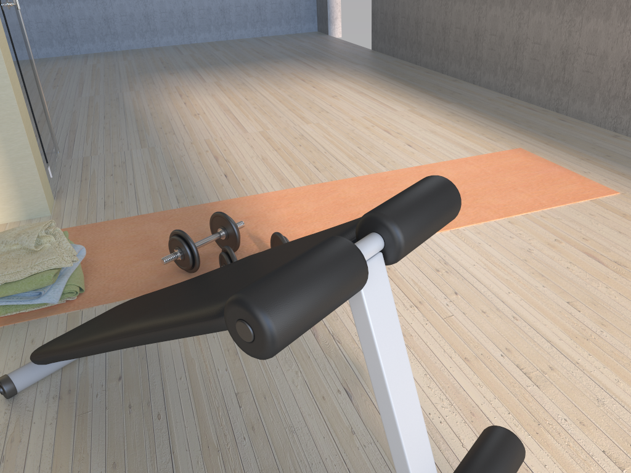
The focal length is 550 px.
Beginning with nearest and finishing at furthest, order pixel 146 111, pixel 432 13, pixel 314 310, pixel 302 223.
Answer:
pixel 314 310, pixel 302 223, pixel 146 111, pixel 432 13

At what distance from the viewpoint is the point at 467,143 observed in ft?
10.7

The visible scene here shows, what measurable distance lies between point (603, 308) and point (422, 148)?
65.1 inches

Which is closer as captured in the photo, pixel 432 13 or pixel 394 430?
pixel 394 430

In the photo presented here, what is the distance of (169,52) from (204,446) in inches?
250

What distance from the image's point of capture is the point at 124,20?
7.03 meters

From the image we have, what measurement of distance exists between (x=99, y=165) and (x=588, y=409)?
111 inches

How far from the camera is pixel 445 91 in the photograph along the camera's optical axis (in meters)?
4.40

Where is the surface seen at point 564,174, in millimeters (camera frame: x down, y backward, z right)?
(-313, -2761, 1259)

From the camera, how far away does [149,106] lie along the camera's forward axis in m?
4.42

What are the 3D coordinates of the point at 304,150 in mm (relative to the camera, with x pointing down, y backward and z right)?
(-517, -3285, -69)

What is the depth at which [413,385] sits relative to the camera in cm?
82

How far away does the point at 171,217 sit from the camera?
99.8 inches

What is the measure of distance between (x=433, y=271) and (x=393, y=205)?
1296 mm

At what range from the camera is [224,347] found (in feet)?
5.53

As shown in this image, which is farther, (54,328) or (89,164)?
(89,164)

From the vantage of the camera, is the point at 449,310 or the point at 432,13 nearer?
the point at 449,310

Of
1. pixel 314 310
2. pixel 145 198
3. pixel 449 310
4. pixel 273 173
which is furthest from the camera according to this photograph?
pixel 273 173

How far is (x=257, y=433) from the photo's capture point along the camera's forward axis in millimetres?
1379

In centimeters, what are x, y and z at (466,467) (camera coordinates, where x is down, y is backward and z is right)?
(39, -91, 25)

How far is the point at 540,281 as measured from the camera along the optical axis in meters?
1.93

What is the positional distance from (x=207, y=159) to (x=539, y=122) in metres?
2.14

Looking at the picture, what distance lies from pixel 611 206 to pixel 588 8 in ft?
5.17
